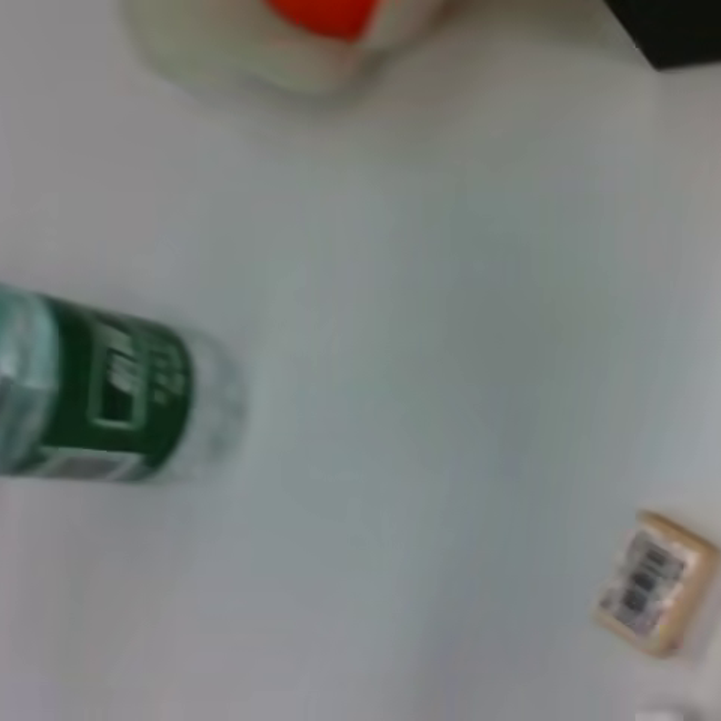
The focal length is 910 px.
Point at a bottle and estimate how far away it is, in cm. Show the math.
Location: (87, 394)
Opposite edges: (95, 480), (105, 311)
Size in pixels = √((105 - 95)² + (480 - 311)²) = 169 px
True size ≈ 5.6 cm
Distance from the camera = focal length × true size / size in pixels = 910 × 5.6 / 169 = 30.2 cm
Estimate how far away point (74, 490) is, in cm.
37.8
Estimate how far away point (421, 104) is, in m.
0.322
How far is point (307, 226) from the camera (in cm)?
34.0
